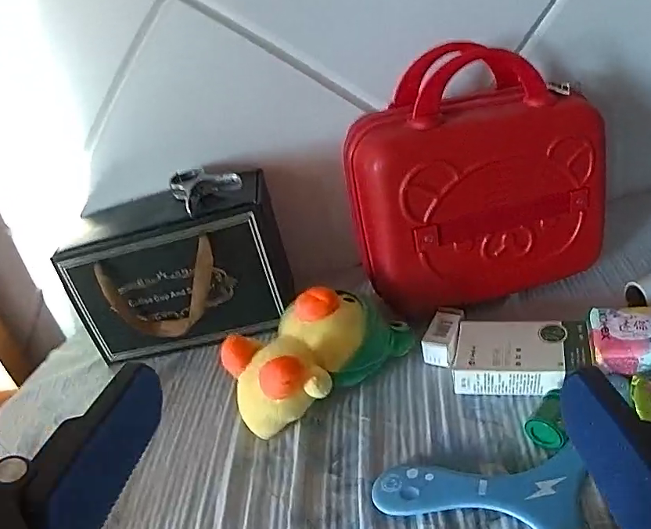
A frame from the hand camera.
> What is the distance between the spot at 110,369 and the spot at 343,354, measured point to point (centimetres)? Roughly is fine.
Around 35cm.
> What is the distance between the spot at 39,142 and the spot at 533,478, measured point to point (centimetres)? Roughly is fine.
Around 69cm.
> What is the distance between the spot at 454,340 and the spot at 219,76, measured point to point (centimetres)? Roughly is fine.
Around 41cm.
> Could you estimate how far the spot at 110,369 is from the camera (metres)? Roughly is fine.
Around 0.60m.
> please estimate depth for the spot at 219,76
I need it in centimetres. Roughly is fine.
Around 55cm.
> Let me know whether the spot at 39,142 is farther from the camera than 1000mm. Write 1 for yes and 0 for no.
0
